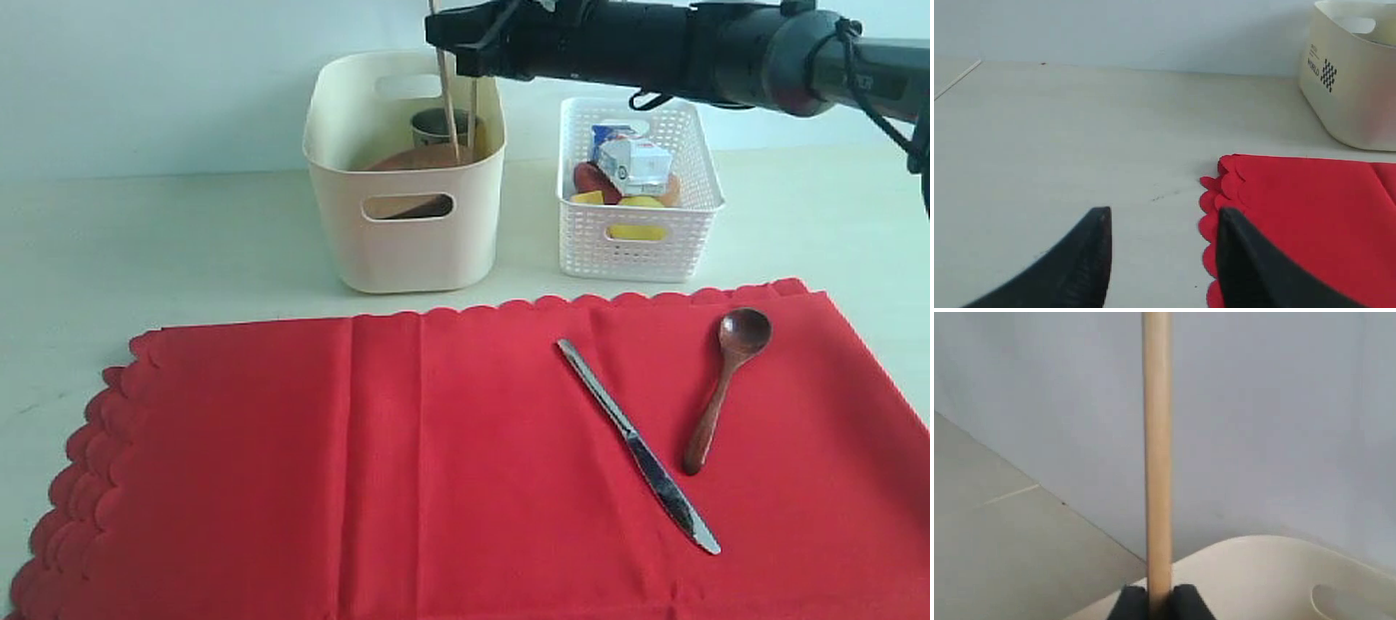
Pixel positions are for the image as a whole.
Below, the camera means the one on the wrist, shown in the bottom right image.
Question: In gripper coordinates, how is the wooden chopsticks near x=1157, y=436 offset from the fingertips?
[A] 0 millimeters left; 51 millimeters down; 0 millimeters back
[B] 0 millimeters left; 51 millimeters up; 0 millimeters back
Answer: B

